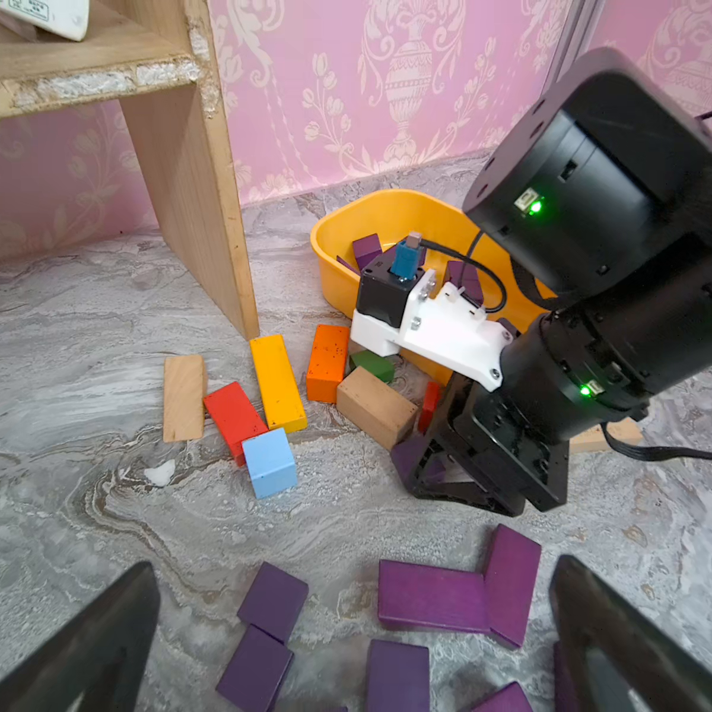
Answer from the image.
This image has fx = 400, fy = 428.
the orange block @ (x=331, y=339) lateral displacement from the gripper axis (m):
left: 0.02
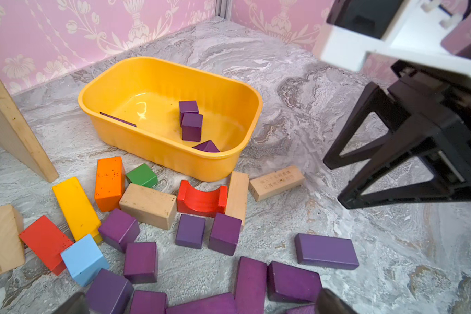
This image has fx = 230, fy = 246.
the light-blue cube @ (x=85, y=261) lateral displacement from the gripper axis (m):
left: 0.11
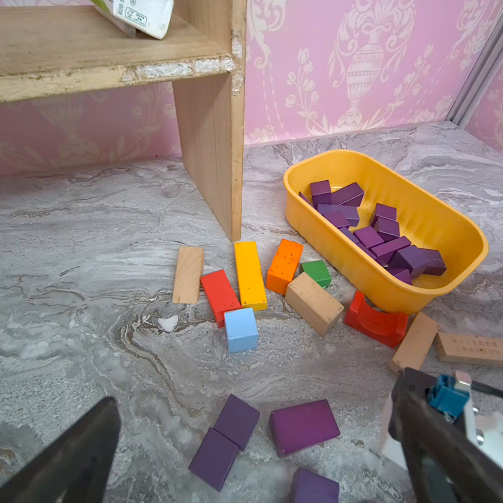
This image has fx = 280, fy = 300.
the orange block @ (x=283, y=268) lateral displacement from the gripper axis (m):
right: 0.03
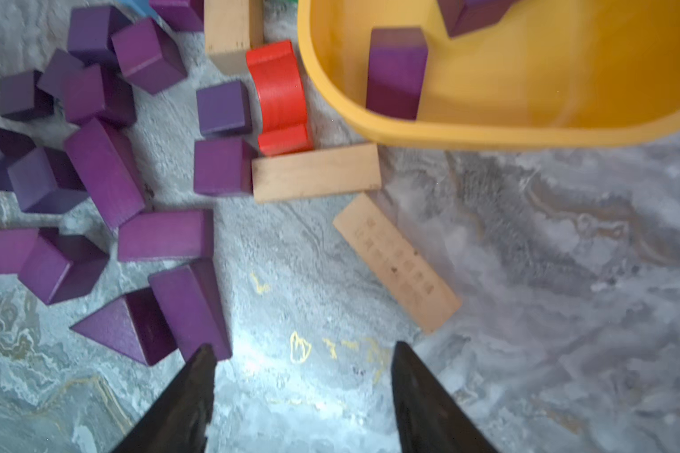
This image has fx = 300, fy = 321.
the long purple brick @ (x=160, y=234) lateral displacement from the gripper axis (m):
left: 0.09
